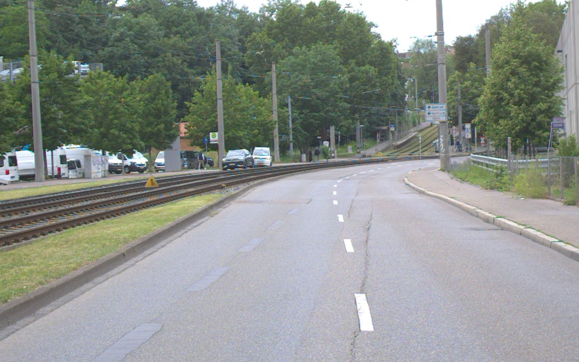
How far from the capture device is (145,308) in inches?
537

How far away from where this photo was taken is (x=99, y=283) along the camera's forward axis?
634 inches

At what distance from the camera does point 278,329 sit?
40.0 feet

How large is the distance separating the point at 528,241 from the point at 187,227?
6.33m

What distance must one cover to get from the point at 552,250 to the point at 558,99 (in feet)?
124

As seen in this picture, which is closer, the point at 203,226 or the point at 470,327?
the point at 470,327

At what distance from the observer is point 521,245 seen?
22.0 metres

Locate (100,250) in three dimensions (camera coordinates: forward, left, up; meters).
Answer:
(20.07, 2.62, -0.95)

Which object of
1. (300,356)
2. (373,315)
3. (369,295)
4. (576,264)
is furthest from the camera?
(576,264)

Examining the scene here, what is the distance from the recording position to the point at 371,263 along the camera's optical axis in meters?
18.8

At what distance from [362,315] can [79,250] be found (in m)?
7.99

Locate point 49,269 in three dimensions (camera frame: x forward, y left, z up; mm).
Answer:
(17356, 2869, -1055)

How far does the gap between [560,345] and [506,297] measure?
3312 millimetres

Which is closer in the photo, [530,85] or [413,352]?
[413,352]

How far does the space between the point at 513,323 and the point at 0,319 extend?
4369 mm

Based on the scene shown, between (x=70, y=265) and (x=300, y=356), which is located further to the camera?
(x=70, y=265)

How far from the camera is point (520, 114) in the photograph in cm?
5848

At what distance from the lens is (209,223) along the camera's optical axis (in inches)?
1134

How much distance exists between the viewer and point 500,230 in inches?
1019

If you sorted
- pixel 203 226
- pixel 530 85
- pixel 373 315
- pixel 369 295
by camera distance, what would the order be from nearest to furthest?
pixel 373 315, pixel 369 295, pixel 203 226, pixel 530 85

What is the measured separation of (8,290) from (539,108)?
4512cm

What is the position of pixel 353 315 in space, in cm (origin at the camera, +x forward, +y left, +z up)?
(1305, -57, -120)

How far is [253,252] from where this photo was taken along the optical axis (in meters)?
20.6
